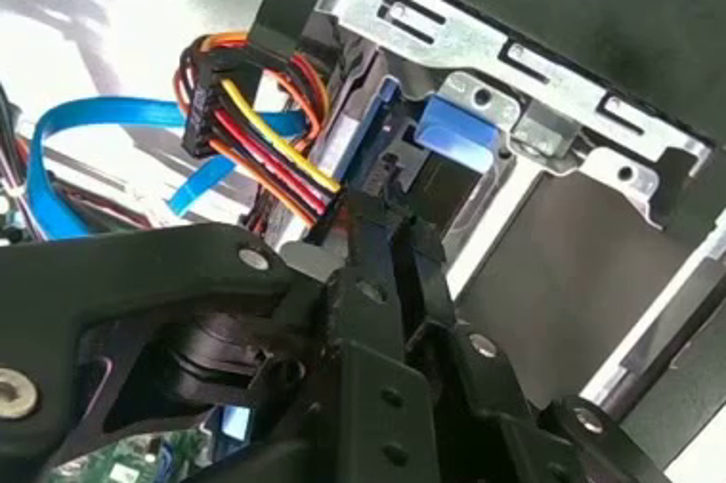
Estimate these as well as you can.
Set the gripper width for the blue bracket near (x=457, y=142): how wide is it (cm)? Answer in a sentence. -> The breadth of the blue bracket near (x=457, y=142) is about 1.0 cm.
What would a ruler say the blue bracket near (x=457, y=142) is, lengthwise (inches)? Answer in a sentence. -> A ruler laid along the blue bracket near (x=457, y=142) would read about 0.7 in.
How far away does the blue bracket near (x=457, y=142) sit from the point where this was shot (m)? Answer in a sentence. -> From the lens, the blue bracket near (x=457, y=142) is about 0.157 m away.
